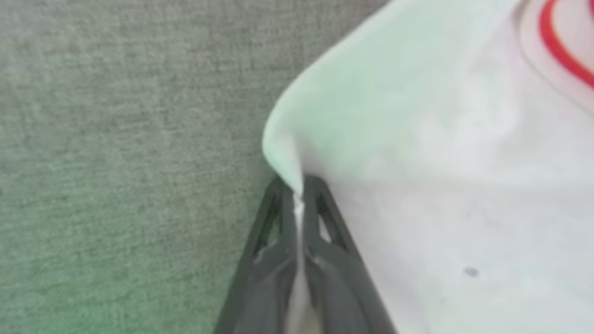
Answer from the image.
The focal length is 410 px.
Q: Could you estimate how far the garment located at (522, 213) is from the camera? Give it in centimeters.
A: 10 centimeters.
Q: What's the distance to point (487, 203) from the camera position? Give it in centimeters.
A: 10 centimeters.
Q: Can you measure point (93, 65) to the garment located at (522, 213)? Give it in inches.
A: 4 inches.
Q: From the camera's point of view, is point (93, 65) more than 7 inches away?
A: No.
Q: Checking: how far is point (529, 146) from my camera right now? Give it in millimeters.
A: 96 millimeters.
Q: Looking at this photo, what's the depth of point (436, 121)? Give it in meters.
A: 0.09 meters.
